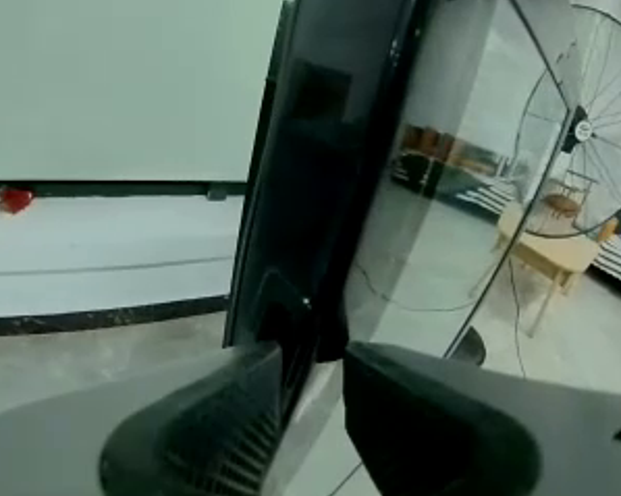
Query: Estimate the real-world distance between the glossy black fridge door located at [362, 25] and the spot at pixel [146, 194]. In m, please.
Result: 1.226 metres.
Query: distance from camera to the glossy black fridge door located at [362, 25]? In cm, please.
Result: 6.9 centimetres.
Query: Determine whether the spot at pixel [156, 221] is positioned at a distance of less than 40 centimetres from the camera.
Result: No.
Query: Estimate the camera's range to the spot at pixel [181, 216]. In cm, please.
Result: 107.9 centimetres.
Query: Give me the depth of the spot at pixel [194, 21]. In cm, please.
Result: 76.3 centimetres.
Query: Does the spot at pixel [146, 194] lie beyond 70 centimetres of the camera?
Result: Yes.
